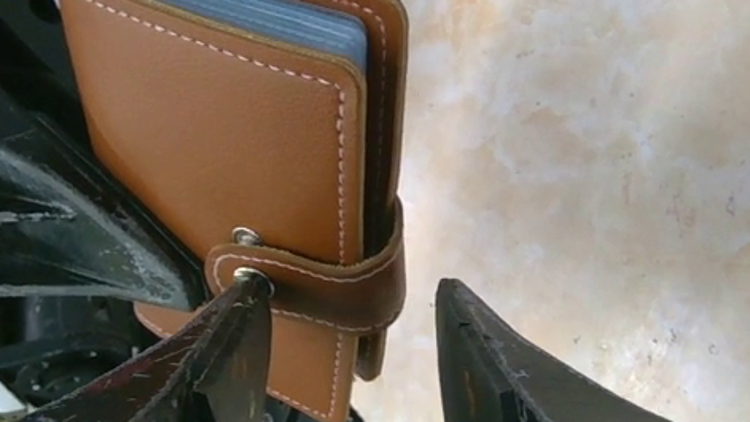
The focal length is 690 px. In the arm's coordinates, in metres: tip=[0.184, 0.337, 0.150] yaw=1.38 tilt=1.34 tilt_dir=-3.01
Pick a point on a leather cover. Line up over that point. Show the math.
Leather cover: at (241, 123)
Where the gripper would land: (348, 293)
Offset right in the image ≈ 0.014 m (as if seen from straight overhead; perspective puts the point's pixel left of the landing spot)
Offset up in the image ≈ 0.025 m
Image right, in the arm's axes = (cos(yaw), sin(yaw)) = (cos(1.38), sin(1.38)) = (0.190, 0.982)
Image up, in the arm's axes = (-sin(yaw), cos(yaw)) = (-0.982, 0.190)
Move = offset right × image right + offset up × image up = 0.014 × (0.190, 0.982) + 0.025 × (-0.982, 0.190) = (-0.022, 0.018) m
Goal = tip + move = (0.184, 0.337) + (-0.022, 0.018) = (0.162, 0.355) m
Distance to move = √((-0.022)² + 0.018²) = 0.028 m
Lined up before the move (within 0.02 m)? 0.028 ≥ 0.02, so no
